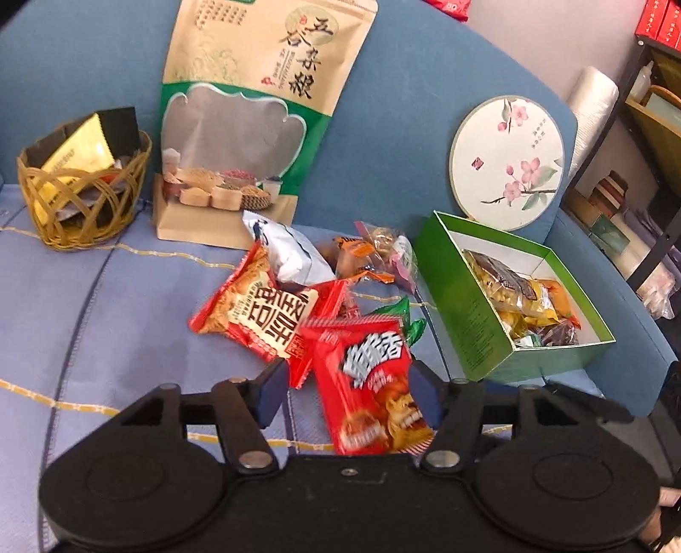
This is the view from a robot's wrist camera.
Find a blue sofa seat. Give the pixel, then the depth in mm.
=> x=107, y=323, 177 millimetres
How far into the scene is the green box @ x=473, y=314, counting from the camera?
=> The depth is 300 millimetres.
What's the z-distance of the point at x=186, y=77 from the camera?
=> The camera is 203 millimetres from the point at x=186, y=77.
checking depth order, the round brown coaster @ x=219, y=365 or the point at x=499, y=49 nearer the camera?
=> I don't see a round brown coaster.
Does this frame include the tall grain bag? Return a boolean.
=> true
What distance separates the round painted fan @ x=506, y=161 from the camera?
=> It's about 368 millimetres away.
